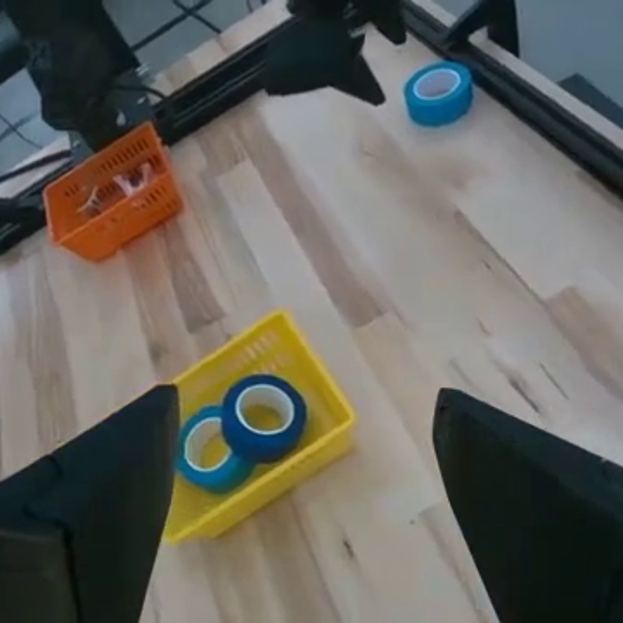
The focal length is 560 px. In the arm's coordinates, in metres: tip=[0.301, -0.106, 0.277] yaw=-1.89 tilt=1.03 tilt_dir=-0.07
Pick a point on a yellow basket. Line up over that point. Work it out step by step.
Yellow basket: at (272, 348)
Spot straight below the gripper: (464, 612)
Offset right in the image ≈ -0.104 m
Offset up in the image ≈ 0.188 m
Image right, in the arm's axes = (cos(yaw), sin(yaw)) = (cos(-1.89), sin(-1.89)) = (-0.314, -0.949)
Image up, in the arm's axes = (-sin(yaw), cos(yaw)) = (0.949, -0.314)
Move = offset right · image right + offset up · image up = -0.104 · (-0.314, -0.949) + 0.188 · (0.949, -0.314) = (0.211, 0.040) m
New position = tip + move = (0.301, -0.106) + (0.211, 0.040) = (0.512, -0.066) m
Distance to move = √(0.211² + 0.040²) = 0.215 m
Lined up to begin with (within 0.02 m)? 0.215 ≥ 0.02, so no
